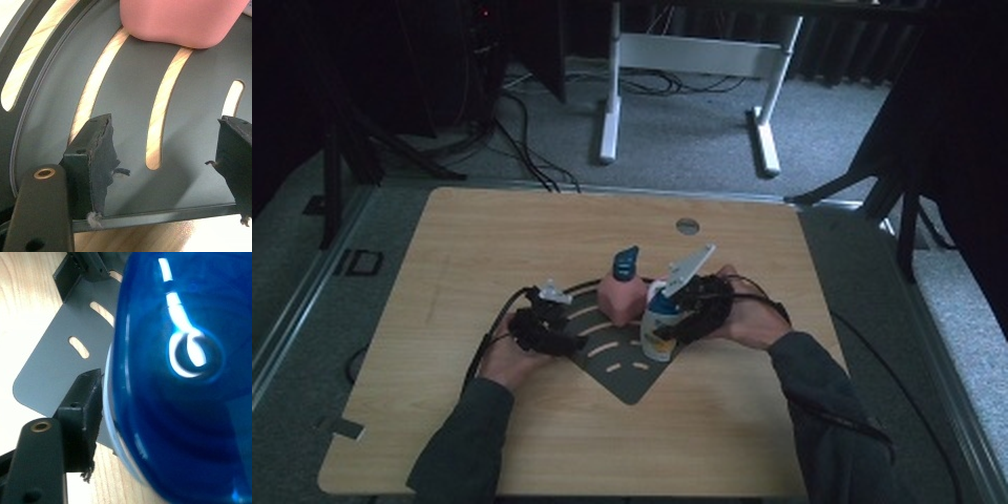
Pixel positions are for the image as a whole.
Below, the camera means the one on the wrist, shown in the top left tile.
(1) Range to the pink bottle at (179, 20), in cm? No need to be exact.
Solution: 12
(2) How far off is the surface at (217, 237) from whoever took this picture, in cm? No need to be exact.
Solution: 11
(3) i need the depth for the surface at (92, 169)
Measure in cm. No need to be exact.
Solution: 7
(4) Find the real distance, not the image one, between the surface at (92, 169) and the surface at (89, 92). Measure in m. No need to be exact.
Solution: 0.07
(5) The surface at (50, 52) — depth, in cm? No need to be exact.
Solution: 13
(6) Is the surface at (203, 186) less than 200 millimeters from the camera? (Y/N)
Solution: Y
